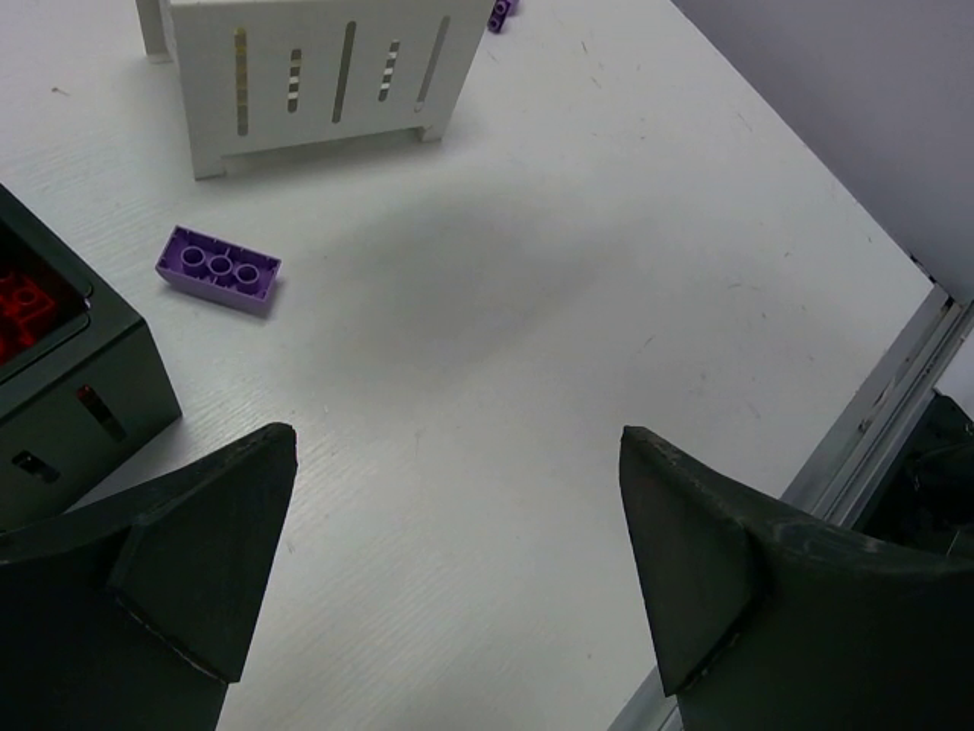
Operator: The black box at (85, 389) is to the right of the end effector, true? Write 1 for yes and 0 for no.
Robot: 0
Operator: Distance, please: fingertips to the white container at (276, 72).
Robot: Around 29.1cm
Operator: After a 9.3cm push forward along its pointing axis, is the end effector still shy of the black box? Write 1 for yes and 0 for no.
Robot: 0
